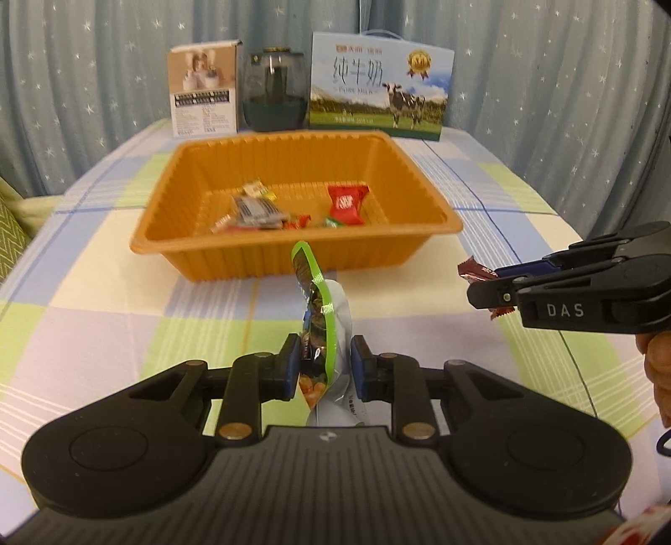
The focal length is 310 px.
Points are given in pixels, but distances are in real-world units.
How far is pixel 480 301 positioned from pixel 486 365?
73mm

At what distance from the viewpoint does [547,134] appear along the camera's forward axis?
0.80 meters

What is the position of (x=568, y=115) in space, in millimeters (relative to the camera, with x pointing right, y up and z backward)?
(816, 507, -731)

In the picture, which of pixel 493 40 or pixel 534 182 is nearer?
pixel 493 40

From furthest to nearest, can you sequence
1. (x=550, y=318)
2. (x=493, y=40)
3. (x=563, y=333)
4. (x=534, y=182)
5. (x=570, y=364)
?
(x=534, y=182)
(x=493, y=40)
(x=563, y=333)
(x=570, y=364)
(x=550, y=318)

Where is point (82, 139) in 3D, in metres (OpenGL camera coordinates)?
(-0.767, 0.395, -0.698)

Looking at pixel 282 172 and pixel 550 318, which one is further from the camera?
pixel 282 172

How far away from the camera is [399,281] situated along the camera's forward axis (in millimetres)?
283

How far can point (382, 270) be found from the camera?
11.47 inches

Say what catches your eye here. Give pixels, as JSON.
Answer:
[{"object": "green-edged pouch", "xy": [323, 318]}]

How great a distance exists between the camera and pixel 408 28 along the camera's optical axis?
55.6 cm

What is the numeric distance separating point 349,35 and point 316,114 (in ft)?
0.55

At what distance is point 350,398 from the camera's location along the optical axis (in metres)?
0.13

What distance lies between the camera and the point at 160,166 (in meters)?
0.43

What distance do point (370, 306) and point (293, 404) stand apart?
106 millimetres

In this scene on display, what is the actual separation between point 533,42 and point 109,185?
104.0 centimetres

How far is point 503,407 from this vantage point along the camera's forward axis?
6.2 centimetres

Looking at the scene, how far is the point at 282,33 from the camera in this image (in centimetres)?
63.4
